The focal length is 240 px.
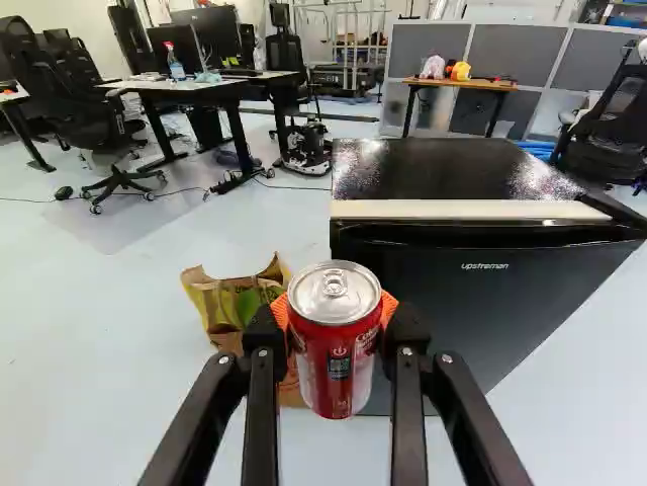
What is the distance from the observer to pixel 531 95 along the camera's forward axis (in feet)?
8.20

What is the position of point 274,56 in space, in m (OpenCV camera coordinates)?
(-0.568, -1.887, 2.303)

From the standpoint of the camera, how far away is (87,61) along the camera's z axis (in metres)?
1.78

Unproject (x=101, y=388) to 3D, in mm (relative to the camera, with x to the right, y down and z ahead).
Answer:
(-902, 527, 913)

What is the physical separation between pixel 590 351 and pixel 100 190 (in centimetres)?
368.3

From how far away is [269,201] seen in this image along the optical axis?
2.01 meters

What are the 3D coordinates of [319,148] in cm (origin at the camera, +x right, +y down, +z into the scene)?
(-13.3, -103.1, 239.3)

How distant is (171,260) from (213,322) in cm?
70.7

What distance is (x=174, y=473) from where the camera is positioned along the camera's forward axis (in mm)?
77

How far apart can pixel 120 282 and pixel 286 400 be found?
1.19 meters

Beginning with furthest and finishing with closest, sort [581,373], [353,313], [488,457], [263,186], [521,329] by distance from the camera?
[263,186], [581,373], [521,329], [353,313], [488,457]

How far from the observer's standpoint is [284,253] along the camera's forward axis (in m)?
1.52

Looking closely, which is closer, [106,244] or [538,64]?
[106,244]

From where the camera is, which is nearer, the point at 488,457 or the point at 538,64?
the point at 488,457

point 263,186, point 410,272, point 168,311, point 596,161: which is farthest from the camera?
point 263,186

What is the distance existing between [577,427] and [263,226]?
1828 mm

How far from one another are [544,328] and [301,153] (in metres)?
2.33

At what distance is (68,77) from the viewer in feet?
4.58

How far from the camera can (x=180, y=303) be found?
4.020 feet

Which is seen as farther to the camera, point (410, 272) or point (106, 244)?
point (106, 244)

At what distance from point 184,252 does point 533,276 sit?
171.0cm

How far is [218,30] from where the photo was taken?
5.847ft

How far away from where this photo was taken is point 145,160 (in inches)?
111.58
